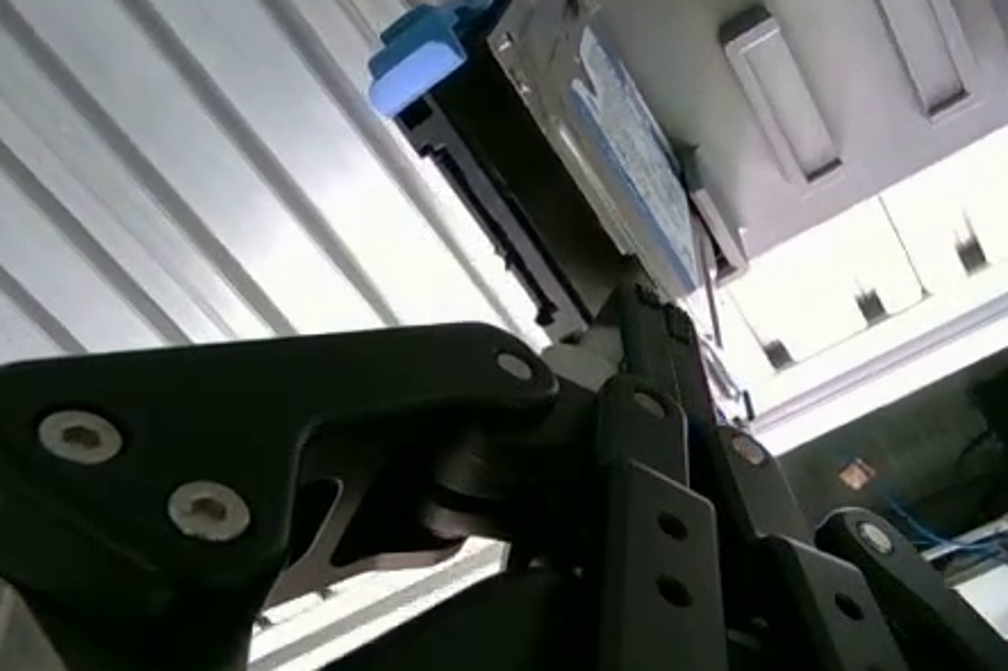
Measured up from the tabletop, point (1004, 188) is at 0 millimetres.
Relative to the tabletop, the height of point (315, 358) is 230 millimetres.
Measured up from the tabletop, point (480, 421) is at 226 millimetres.
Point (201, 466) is 252 millimetres above the tabletop.
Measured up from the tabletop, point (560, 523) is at 231 millimetres.
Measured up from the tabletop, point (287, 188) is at 0 millimetres.
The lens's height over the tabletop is 314 millimetres.
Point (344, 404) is 236 millimetres above the tabletop.
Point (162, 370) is 241 millimetres above the tabletop.
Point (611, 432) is 223 millimetres above the tabletop.
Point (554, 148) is 154 millimetres above the tabletop.
